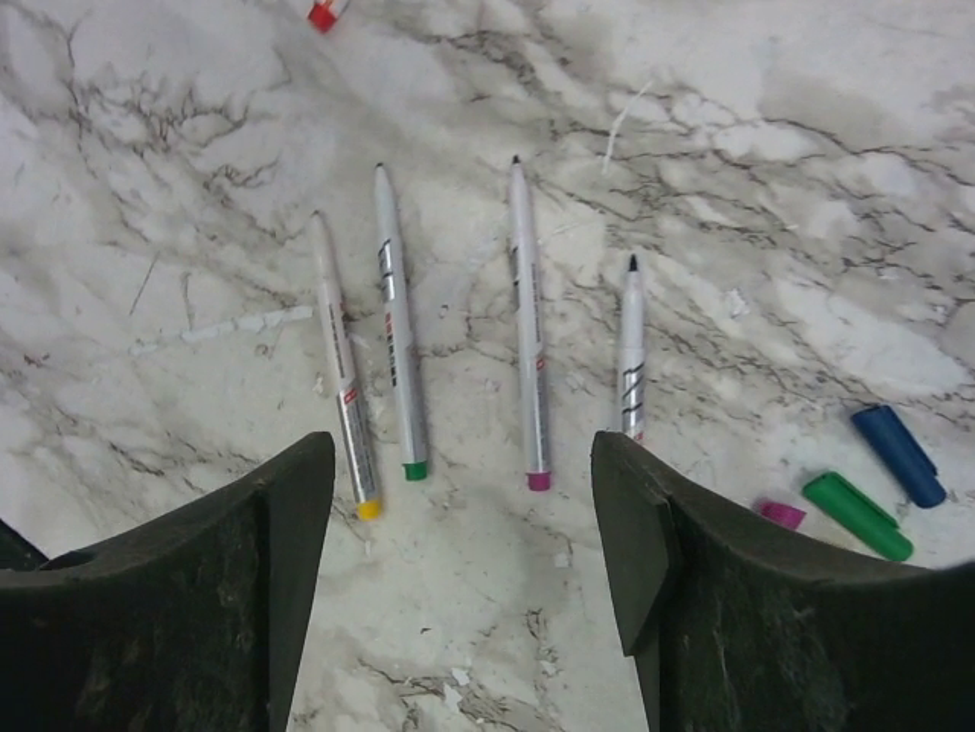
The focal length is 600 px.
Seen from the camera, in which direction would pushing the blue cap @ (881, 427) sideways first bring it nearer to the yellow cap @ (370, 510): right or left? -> left
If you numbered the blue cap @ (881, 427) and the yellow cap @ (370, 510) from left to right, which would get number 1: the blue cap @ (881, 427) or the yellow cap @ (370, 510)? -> the yellow cap
